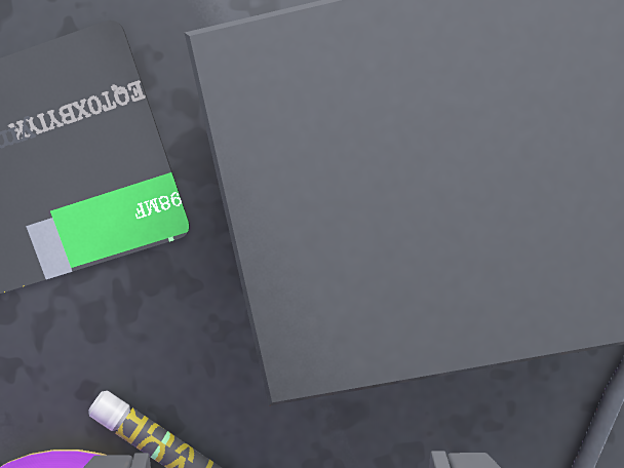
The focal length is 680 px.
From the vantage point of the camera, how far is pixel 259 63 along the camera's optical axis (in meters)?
0.103

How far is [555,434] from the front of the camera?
17.4 centimetres

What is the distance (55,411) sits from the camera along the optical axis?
0.175 meters

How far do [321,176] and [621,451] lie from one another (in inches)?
4.69

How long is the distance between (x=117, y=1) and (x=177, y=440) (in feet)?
0.354

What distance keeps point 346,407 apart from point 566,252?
0.084m

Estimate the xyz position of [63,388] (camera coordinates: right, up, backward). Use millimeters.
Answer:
(-64, -40, -174)

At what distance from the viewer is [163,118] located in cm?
16.2

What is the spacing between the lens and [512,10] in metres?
0.101

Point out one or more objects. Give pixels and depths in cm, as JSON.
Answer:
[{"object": "box", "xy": [460, 177], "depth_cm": 10.5}, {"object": "card", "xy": [4, 177], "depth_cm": 16.4}]

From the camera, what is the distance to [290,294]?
0.109 meters

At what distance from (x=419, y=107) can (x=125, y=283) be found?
96 mm

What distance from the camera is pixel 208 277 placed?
168 millimetres

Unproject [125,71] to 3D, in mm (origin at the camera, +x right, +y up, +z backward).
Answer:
(-44, 38, -160)

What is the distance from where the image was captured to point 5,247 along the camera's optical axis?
0.549ft
